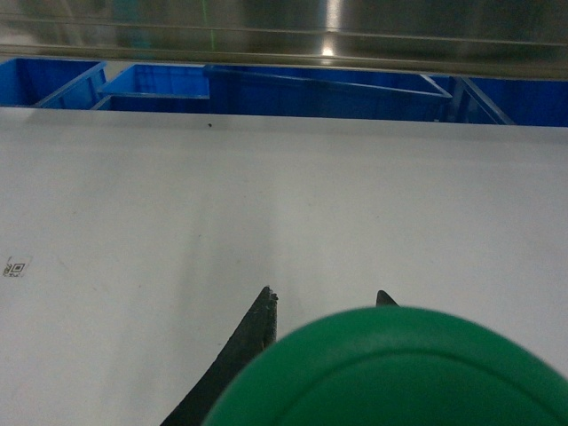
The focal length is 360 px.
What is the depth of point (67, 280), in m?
0.275
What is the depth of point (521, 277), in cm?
29.4
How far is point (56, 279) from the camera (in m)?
0.275
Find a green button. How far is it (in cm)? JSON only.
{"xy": [390, 372], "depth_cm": 5.7}
